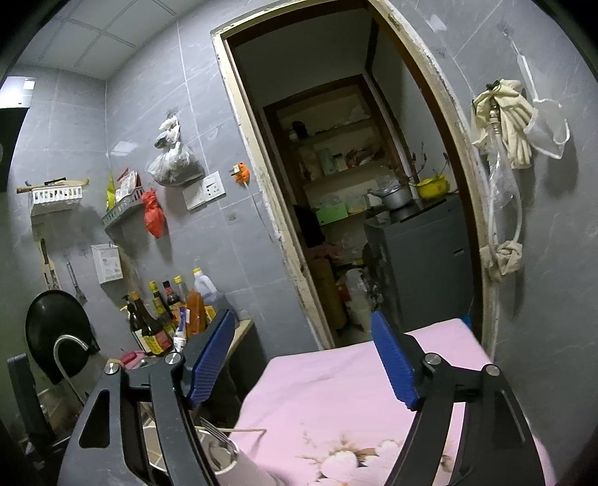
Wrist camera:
Judging by eye, the point at (474, 116) is 18.2 in from the camera.
Relative to the camera, the point at (360, 191) sits at a depth of 76.3 in.
The camera's distance to the point at (455, 285) comes out to 41.1 in.
The camera sees the point at (484, 329) at a depth of 28.6 in.
